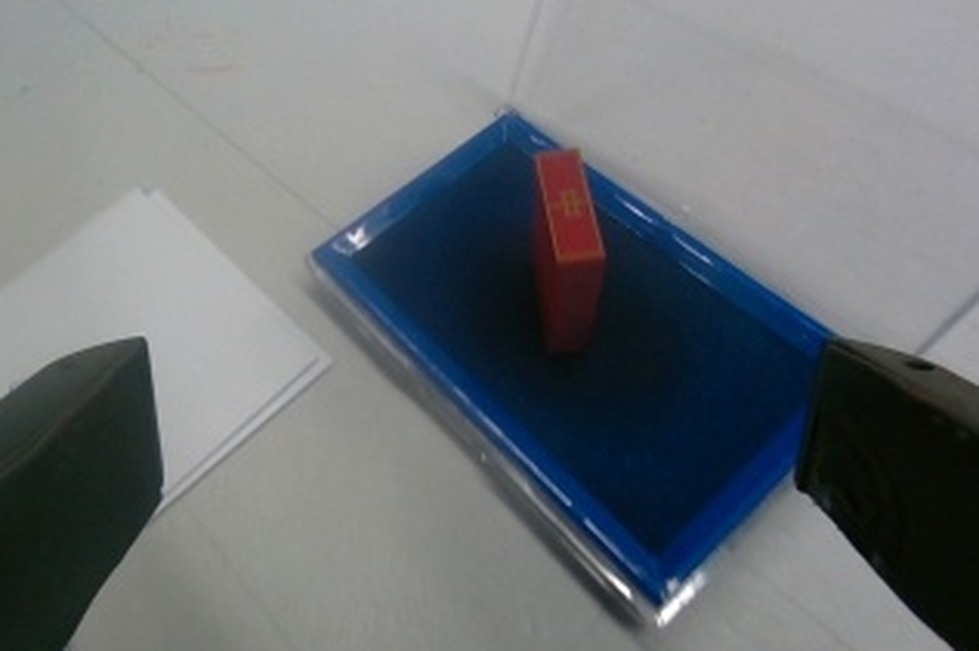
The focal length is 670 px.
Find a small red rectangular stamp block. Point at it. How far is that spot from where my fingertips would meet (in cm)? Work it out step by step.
Where the fingertips would meet: pixel (468, 362), depth ~ 11.2 cm
Small red rectangular stamp block: pixel (569, 254), depth ~ 14.3 cm
Ahead = object depth - fingertip depth = 14.3 - 11.2 = 3.1 cm
Right of the fingertips ~ 2.4 cm
Down from the fingertips ~ -2.1 cm
Total distance = sqrt(ahead**2 + right**2 + down**2) = sqrt(3.1**2 + 2.4**2 + (-2.1)**2) = 4.4 cm
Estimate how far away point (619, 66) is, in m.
0.251
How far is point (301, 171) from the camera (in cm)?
24.5
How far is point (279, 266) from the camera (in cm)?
22.4
